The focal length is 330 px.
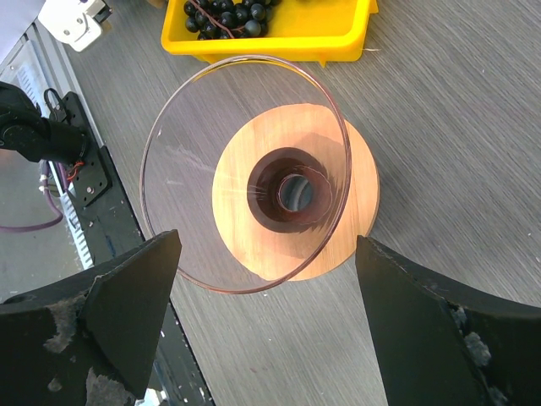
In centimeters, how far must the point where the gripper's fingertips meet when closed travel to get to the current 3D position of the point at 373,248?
4.8

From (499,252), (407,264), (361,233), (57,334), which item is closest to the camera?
(57,334)

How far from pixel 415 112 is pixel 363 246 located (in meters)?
0.24

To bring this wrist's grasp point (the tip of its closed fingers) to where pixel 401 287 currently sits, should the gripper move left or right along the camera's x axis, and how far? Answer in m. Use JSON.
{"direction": "right", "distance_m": 0.041}

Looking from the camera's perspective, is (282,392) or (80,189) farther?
(80,189)

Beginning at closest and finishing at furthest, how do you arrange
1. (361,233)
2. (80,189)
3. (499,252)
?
(361,233), (499,252), (80,189)

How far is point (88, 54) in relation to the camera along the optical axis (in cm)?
55.4

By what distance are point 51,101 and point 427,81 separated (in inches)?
23.88

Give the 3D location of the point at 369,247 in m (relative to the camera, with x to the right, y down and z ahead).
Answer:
(0.038, 0.018, 0.130)

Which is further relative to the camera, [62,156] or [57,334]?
[62,156]

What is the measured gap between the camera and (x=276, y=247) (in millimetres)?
222

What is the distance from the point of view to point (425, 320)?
0.273ft

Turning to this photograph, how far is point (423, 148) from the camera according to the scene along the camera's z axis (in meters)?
0.32

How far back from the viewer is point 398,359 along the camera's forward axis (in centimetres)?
10.0

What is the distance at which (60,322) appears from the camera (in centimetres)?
6.7

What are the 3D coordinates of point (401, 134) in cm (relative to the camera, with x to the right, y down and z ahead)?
(12.9, -6.9, 33.0)

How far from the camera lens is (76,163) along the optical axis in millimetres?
517

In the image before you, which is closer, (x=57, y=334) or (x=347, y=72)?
(x=57, y=334)

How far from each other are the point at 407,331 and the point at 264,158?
159 mm

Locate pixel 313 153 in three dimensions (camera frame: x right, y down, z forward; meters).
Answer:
(0.027, -0.032, 0.216)

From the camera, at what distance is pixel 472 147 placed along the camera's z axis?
30.2 cm

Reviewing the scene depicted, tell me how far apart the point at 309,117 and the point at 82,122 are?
46.3cm

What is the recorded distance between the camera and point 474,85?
30.5cm

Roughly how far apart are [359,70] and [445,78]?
85 millimetres

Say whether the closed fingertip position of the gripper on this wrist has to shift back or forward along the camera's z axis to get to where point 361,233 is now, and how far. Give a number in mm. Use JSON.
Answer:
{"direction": "forward", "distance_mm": 55}

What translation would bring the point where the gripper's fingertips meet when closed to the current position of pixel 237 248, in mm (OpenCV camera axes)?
(-21, 14, 86)

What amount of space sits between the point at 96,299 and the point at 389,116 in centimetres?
32.3
